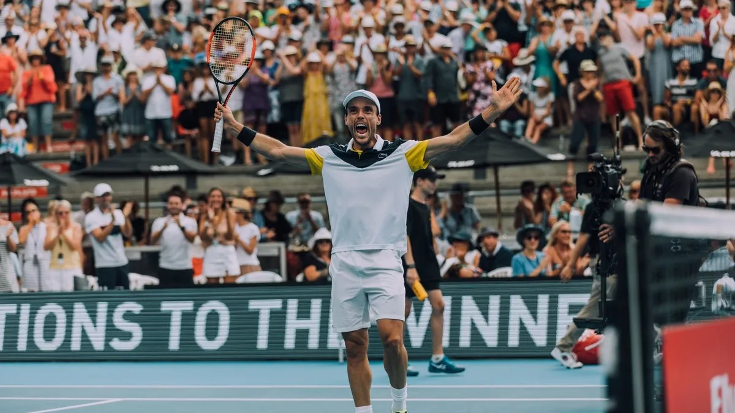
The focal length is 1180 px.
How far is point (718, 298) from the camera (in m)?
5.62
